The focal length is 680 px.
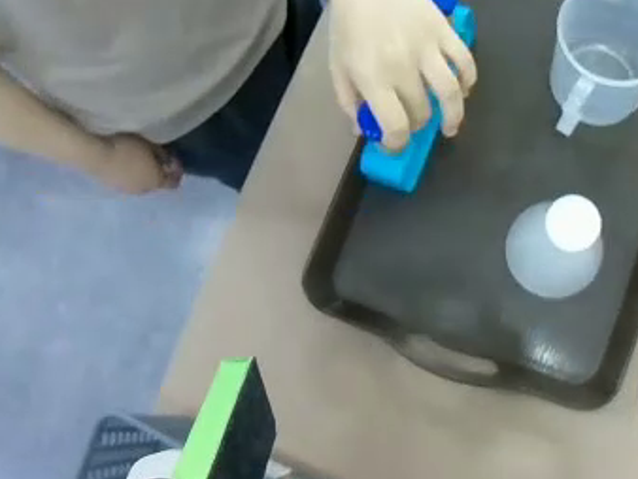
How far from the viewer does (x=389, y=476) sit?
0.585 metres

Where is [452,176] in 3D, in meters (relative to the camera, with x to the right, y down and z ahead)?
(0.120, -0.056, 0.609)

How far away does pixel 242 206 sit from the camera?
65.3cm

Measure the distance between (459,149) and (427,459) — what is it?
0.918ft

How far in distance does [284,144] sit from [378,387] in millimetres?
245

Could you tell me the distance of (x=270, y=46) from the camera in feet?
2.531

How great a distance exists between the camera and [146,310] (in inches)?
65.71

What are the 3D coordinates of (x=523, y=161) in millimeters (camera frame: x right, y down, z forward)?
(184, -69, 595)

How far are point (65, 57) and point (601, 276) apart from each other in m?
0.517

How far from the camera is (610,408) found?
54.8 cm

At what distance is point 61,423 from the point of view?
1672 millimetres

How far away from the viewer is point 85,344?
1690mm

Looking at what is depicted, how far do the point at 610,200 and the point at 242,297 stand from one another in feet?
1.142

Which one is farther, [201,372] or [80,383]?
[80,383]

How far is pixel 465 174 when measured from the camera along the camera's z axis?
0.605 meters

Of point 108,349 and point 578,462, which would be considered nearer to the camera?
point 578,462

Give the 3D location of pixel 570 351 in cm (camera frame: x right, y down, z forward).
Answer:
(21.5, 10.0, 56.0)

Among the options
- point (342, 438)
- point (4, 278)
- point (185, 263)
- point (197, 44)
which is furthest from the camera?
point (4, 278)

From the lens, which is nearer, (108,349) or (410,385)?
(410,385)

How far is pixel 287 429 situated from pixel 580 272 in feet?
0.972

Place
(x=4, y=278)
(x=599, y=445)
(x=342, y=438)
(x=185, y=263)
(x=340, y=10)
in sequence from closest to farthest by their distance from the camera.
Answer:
(x=340, y=10), (x=599, y=445), (x=342, y=438), (x=185, y=263), (x=4, y=278)

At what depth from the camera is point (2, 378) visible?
1.737 m

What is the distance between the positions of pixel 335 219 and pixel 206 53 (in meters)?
0.225
